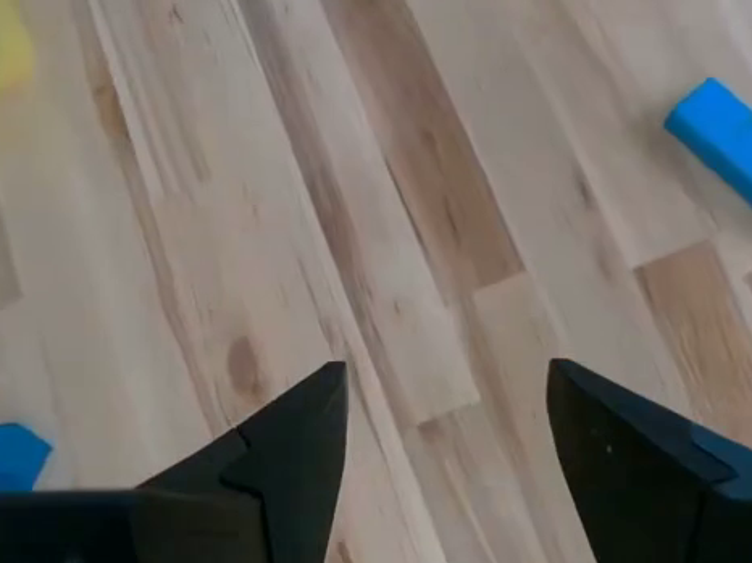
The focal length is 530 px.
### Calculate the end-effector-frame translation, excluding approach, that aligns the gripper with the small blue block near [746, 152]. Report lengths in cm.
right by 14.0 cm, then up by 3.3 cm

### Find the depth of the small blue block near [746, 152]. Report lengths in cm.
23.0 cm

